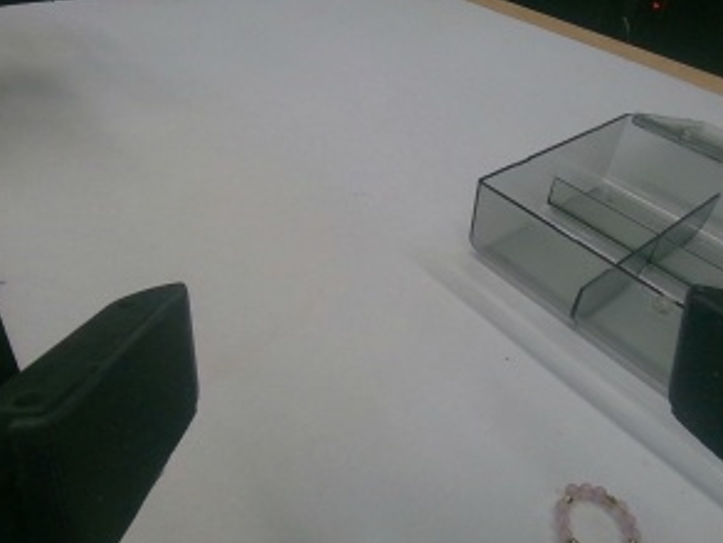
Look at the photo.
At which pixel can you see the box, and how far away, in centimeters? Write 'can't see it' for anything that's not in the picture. (650, 245), 23.8 cm
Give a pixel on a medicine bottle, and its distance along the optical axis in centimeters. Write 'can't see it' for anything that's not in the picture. can't see it
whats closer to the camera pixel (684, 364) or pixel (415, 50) pixel (684, 364)
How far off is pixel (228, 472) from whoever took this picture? 18.0 cm
